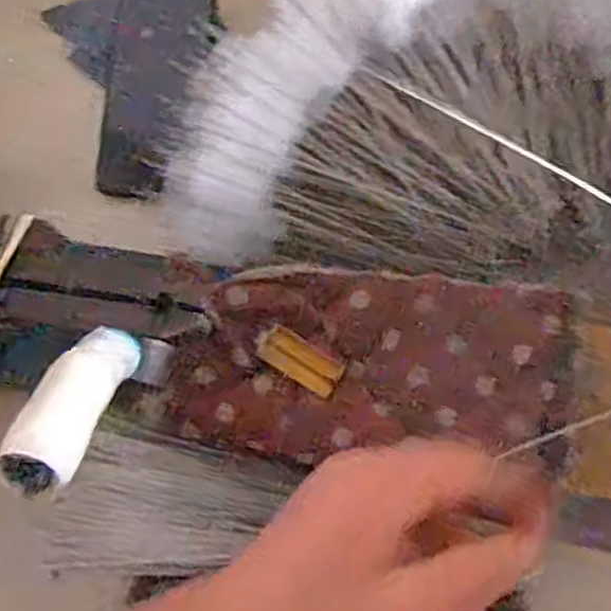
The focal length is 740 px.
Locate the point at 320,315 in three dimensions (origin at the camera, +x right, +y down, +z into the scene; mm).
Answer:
(9, 6, 446)

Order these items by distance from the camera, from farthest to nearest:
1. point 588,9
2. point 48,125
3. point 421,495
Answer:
point 48,125 > point 588,9 > point 421,495

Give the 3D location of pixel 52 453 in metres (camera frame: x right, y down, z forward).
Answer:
(-0.086, 0.050, 0.255)

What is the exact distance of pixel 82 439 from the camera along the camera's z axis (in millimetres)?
271

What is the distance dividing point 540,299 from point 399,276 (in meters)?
0.087

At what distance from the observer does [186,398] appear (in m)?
0.452

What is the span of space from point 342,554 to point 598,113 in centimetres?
32.3

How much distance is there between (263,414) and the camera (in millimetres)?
452

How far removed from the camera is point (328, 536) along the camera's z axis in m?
0.274

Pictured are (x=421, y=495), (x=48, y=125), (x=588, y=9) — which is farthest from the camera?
(x=48, y=125)

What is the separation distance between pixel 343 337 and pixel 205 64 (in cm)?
19.4

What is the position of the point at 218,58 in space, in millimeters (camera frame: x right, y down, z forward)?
(-54, -153, 453)

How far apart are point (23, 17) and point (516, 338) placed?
1.825 ft

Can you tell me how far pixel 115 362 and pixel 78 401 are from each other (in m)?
0.035

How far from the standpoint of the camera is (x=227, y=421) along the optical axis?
453mm

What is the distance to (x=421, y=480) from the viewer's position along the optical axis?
273 millimetres

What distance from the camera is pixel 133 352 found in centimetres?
32.8

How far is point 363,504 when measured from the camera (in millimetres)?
274

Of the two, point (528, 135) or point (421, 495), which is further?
point (528, 135)

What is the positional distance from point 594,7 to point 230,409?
1.054 feet

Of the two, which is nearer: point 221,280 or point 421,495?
point 421,495

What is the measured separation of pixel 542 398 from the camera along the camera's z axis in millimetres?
429
